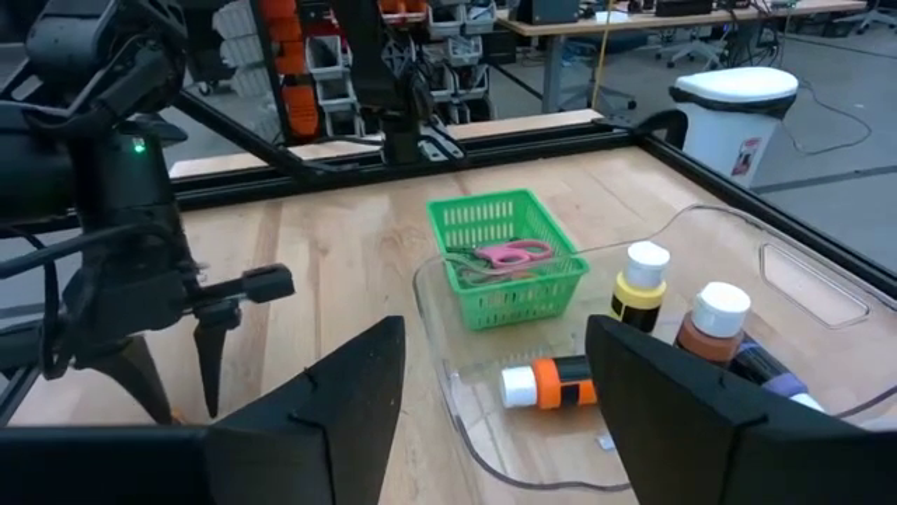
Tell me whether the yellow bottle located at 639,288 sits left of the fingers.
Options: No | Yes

No

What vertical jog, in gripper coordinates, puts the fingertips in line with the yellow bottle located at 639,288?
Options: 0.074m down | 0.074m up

0.074m down

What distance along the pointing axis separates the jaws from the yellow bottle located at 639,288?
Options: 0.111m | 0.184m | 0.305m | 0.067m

0.184m

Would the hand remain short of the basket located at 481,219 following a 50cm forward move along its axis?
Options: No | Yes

No

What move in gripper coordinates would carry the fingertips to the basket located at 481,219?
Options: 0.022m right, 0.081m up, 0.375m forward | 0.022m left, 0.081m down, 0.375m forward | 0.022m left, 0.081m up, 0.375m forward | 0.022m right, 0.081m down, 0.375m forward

0.022m right, 0.081m down, 0.375m forward

